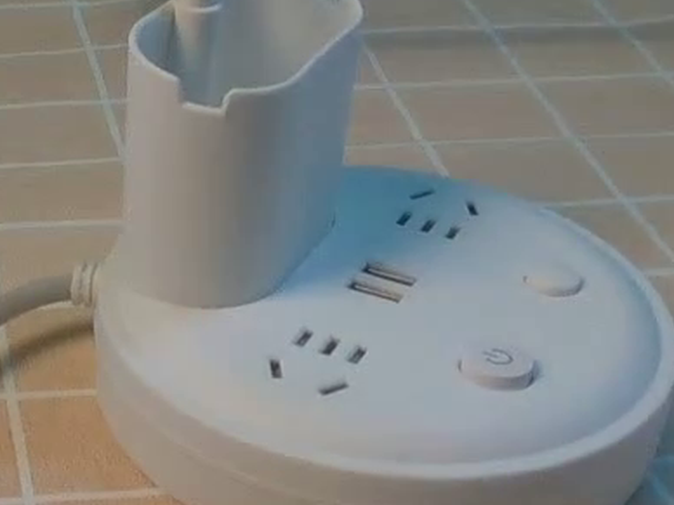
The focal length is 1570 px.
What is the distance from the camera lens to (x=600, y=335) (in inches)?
13.91

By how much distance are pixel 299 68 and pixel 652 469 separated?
0.392 ft

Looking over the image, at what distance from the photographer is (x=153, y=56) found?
1.119 feet

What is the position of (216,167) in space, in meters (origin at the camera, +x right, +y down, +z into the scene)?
(-0.025, -0.018, 0.330)

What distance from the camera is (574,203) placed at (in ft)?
1.532

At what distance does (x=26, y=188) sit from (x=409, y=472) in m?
0.173

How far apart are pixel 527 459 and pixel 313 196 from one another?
0.075m

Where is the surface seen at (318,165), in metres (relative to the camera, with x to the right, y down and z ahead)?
(-0.004, -0.019, 0.350)

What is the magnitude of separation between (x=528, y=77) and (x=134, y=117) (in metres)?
0.228

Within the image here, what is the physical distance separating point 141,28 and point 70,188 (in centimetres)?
11.5

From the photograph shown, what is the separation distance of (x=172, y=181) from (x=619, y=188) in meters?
0.185

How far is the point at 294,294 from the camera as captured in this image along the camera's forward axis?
0.351 m

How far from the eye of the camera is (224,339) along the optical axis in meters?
0.337

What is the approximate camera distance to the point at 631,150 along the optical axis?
0.499 meters

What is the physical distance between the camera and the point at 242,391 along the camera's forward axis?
12.80 inches

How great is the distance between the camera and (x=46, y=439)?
34.8 cm

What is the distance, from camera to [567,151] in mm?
495

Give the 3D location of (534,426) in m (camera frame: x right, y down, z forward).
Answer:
(0.039, 0.035, 0.327)
